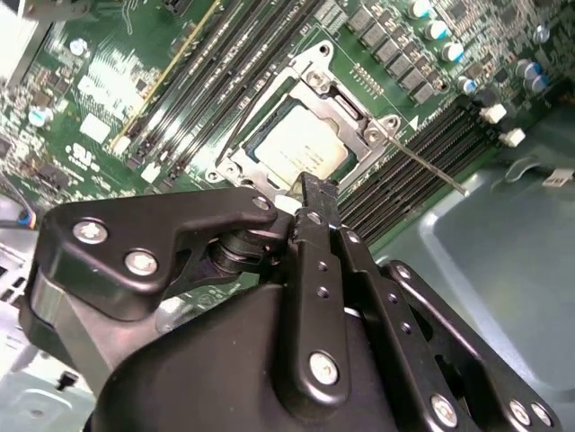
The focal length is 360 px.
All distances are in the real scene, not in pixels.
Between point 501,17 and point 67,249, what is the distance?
0.706 feet

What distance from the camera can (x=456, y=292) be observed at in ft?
0.601

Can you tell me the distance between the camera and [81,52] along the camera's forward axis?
0.581ft

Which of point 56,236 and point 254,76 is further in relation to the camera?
point 254,76

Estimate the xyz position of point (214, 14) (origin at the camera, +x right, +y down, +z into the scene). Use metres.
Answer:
(-0.035, -0.096, 0.171)

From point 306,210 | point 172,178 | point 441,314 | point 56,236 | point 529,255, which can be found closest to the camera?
point 56,236

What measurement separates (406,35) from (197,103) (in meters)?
0.114

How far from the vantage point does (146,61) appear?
0.598ft

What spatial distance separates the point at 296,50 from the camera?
0.182 meters

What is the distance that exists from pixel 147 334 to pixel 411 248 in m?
0.190

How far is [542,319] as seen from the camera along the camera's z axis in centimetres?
14.7

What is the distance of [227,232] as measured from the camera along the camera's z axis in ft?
0.346

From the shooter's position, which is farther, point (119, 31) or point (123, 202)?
point (119, 31)

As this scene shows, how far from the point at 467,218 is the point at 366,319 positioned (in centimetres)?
14.9

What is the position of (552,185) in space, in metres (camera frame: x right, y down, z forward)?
(0.136, -0.014, 0.179)

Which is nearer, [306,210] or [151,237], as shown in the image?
[151,237]

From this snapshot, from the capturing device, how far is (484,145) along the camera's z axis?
208 mm

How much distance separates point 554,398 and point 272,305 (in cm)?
11.8

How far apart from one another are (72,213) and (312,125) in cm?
14.4

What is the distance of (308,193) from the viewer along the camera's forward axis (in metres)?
0.147

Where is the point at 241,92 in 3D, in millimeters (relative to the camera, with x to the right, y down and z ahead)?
(-24, -65, 189)

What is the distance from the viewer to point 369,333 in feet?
0.287

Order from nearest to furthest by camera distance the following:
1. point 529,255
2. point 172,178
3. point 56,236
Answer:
point 56,236 < point 529,255 < point 172,178
